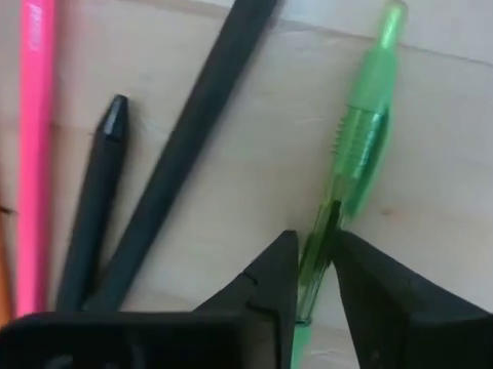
(1) To measure how far the black crayon is from the gripper, holding the tape's zero end at the gripper, which way would the tape run as seen from the camera, left or right?
Solution: left
(2) If only the right half of the picture were blacked out, would the black crayon be mostly blacked out too?
Solution: no
